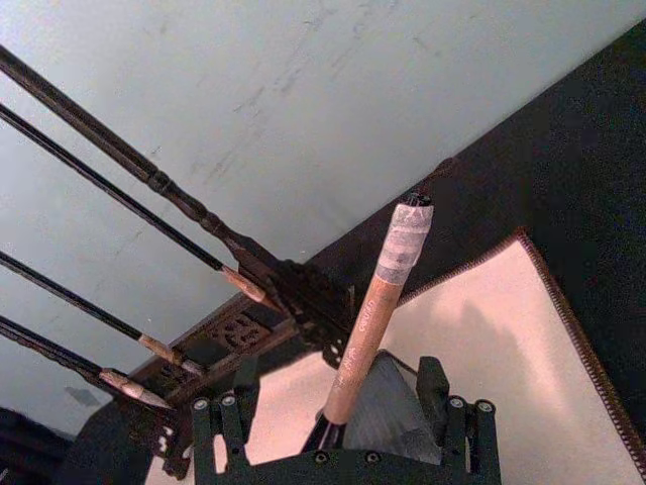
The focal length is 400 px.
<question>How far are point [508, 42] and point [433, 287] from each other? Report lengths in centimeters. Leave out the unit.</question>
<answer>22.2</answer>
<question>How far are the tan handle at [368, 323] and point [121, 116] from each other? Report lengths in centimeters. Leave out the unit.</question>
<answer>36.6</answer>
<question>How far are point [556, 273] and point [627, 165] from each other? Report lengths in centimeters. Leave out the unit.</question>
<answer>8.4</answer>
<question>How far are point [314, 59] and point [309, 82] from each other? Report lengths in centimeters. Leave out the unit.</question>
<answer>2.1</answer>
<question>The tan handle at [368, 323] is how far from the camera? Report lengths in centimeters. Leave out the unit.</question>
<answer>16.8</answer>
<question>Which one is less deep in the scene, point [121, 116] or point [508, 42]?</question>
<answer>point [508, 42]</answer>
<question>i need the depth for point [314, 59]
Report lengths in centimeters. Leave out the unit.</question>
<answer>35.8</answer>
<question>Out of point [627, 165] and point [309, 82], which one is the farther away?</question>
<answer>point [309, 82]</answer>
